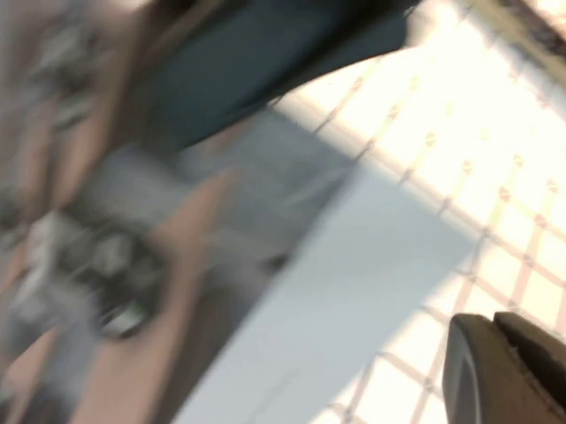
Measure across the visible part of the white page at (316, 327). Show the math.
Real span ≈ 7.8 cm
Edges: (268, 292), (364, 362)
Span in the image = √((364 − 268)² + (362 − 292)²) = 119 px
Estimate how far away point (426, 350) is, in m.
0.37
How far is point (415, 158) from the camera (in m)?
0.46
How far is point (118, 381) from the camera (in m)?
0.29
